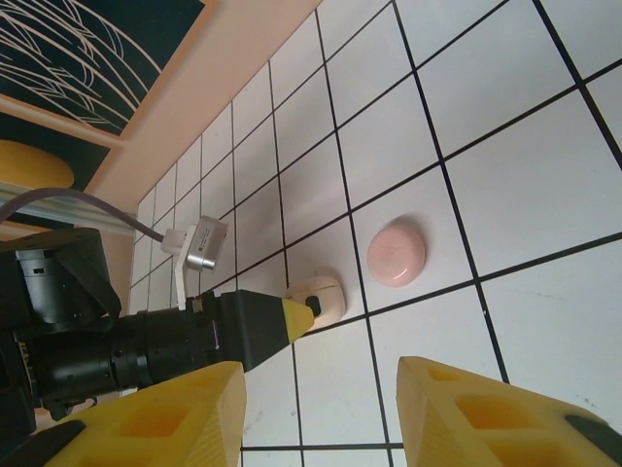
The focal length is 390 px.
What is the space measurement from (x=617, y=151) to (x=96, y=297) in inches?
13.00

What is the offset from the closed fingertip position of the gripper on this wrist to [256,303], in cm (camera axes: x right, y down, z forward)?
(-4.3, 1.4, 19.4)

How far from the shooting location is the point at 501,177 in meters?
0.267

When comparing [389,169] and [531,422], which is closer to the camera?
[531,422]

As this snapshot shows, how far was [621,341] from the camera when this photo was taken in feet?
0.659

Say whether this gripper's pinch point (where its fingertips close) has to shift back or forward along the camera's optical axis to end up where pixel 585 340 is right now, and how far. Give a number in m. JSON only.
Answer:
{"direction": "forward", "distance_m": 0.119}

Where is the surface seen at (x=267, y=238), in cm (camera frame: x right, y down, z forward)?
(-5.2, 0.2, 46.4)

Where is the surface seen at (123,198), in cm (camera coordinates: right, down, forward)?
(-42.0, -8.7, 85.8)

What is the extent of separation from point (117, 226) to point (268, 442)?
0.701m

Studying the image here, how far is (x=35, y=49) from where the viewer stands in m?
0.508

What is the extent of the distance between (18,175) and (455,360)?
852 mm

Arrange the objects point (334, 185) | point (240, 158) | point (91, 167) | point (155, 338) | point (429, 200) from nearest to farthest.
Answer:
1. point (155, 338)
2. point (429, 200)
3. point (334, 185)
4. point (240, 158)
5. point (91, 167)

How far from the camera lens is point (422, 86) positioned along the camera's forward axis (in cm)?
33.7

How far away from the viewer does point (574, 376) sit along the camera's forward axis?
0.698 feet

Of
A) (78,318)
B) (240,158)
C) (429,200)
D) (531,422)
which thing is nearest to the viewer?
(531,422)

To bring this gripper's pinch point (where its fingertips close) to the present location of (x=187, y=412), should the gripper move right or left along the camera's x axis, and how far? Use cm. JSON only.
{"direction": "left", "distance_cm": 2.4}

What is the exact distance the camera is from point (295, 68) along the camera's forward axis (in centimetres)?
49.7

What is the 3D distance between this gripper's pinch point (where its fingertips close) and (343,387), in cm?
25.8

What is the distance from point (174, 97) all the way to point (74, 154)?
25.3cm

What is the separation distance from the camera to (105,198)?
0.851 meters

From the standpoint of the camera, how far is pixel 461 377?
0.076 metres

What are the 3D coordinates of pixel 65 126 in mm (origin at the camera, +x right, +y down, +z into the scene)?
(-413, -186, 640)

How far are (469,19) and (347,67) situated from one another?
140mm

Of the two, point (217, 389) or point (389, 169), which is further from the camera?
point (389, 169)

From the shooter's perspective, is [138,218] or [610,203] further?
[138,218]

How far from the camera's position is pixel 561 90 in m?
0.249

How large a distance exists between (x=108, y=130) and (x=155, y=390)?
2.301 feet
